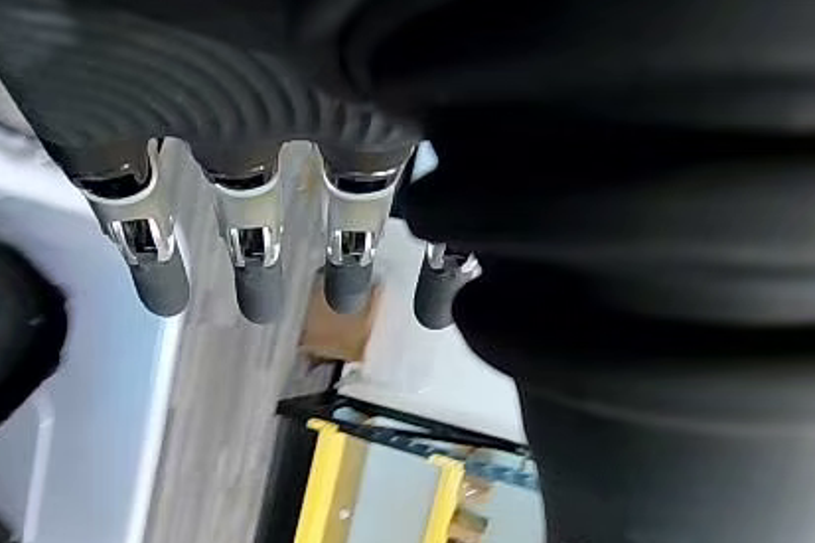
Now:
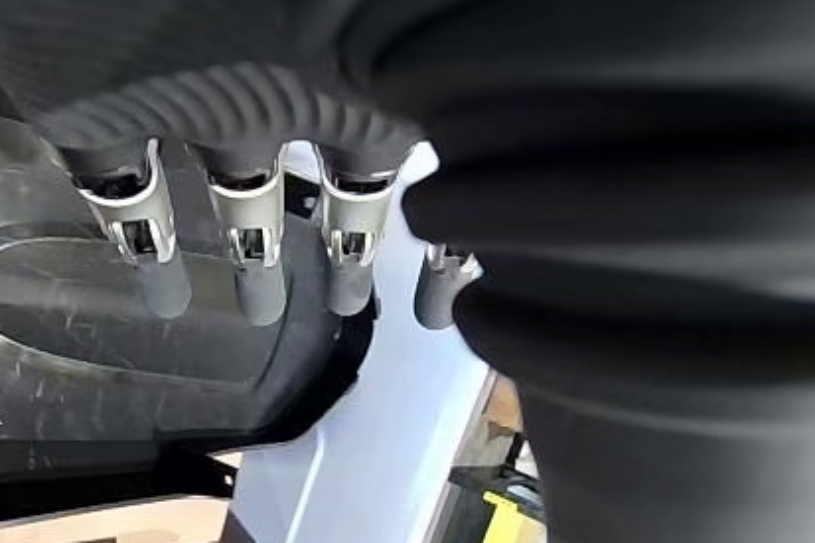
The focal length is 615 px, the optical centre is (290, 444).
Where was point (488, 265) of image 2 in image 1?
on the gripper
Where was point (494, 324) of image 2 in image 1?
on the gripper
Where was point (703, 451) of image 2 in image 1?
on the gripper
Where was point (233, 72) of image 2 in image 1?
on the gripper
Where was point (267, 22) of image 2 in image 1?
on the gripper
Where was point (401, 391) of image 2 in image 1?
[116, 359]
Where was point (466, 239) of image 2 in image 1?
on the gripper
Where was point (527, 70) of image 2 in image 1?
on the gripper
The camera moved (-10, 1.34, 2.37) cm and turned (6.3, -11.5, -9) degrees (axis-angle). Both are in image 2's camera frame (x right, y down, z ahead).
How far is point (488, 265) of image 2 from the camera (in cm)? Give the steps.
Match in image 1: it moves with the camera, so can't triangulate
Depth by eye: about 6.5 cm
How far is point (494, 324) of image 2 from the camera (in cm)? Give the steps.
Match in image 1: it moves with the camera, so can't triangulate
Depth by eye: about 6.6 cm
